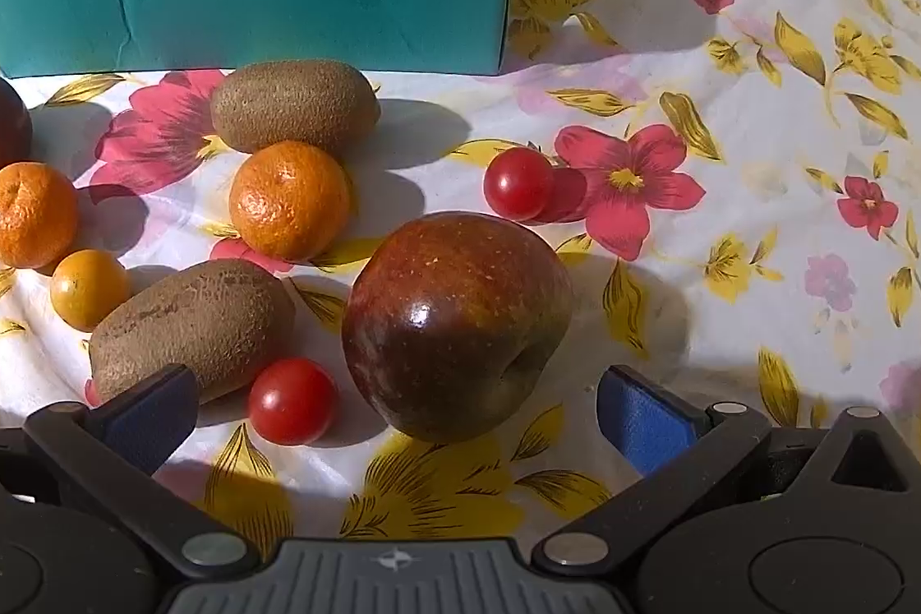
With pixel x increasing to the right, is the image centre's x minus the small red tomato at column 293, row 394's x-coordinate negative or positive?

positive

Reading the photo row by row from the top, which of the small red tomato at column 293, row 394 or the mandarin at column 288, row 200 would you reach first?

the mandarin

Where, right or left, would the mandarin at column 288, row 200 be in a left-right mirrored copy of the picture?

right

